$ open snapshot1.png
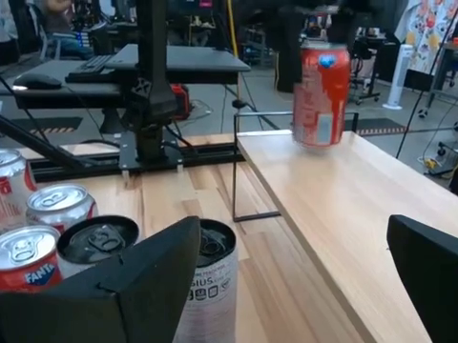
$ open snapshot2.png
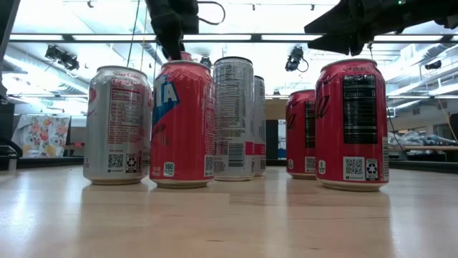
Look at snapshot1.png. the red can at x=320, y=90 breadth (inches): 3
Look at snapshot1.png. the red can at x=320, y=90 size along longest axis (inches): 5
